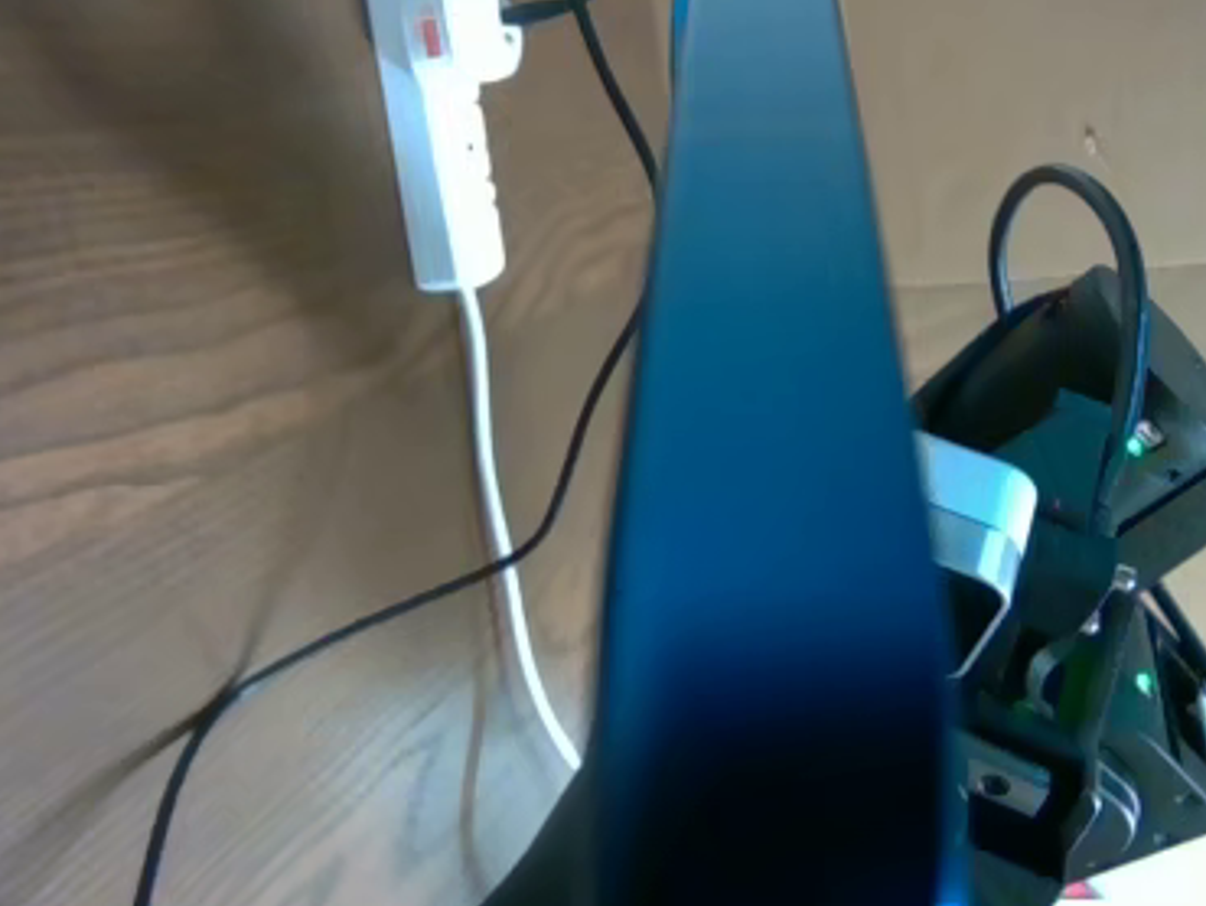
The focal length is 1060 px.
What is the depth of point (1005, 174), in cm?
92.1
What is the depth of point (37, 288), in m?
0.33
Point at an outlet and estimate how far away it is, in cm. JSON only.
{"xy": [448, 47], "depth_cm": 50.5}
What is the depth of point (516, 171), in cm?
65.9
